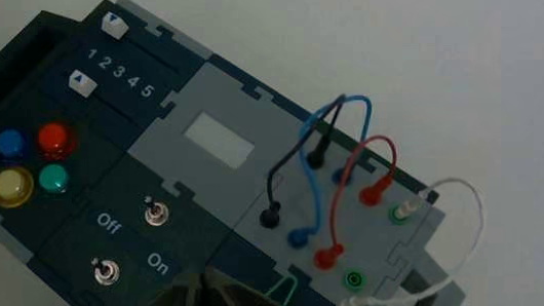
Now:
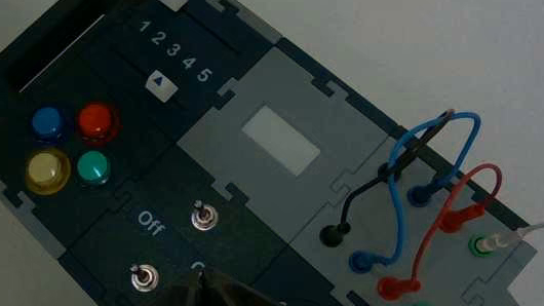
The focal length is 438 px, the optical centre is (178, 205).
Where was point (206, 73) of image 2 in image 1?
[149, 89]
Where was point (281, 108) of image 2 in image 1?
[217, 113]
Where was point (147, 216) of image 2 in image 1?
[105, 217]
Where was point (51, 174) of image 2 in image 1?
[16, 188]
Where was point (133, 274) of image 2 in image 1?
[96, 269]
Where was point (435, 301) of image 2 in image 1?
[364, 265]
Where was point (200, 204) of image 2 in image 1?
[150, 201]
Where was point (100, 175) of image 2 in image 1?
[59, 185]
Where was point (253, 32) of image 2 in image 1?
[187, 51]
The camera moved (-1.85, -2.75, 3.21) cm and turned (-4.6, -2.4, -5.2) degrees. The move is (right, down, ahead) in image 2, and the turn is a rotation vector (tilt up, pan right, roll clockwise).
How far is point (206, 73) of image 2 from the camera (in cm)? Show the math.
In image 1: (149, 89)
Lens distortion: small
Corrected for the turn = (149, 89) rotated by (4.6, 2.4, 5.2) degrees = (179, 49)
Parallax in x = 179 − 206 = -27 px
Pixels from centre = 179 − 178 = 1 px
Depth = (focal length × move right − pixels from centre × move ahead) / parallax = (438 × (-1.85) − 1 × 3.21) / (-27) = (-810.3 − 3.21) / (-27) = -813.51 / (-27) = 30.1 cm
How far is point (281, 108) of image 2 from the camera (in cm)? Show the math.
In image 1: (217, 113)
Lens distortion: small
Corrected for the turn = (217, 113) rotated by (4.6, 2.4, 5.2) degrees = (247, 80)
Parallax in x = 247 − 281 = -34 px
Pixels from centre = 247 − 178 = 69 px
Depth = (focal length × move right − pixels from centre × move ahead) / parallax = (438 × (-1.85) − 69 × 3.21) / (-34) = (-810.3 − 221.49) / (-34) = -1031.79 / (-34) = 30.3 cm
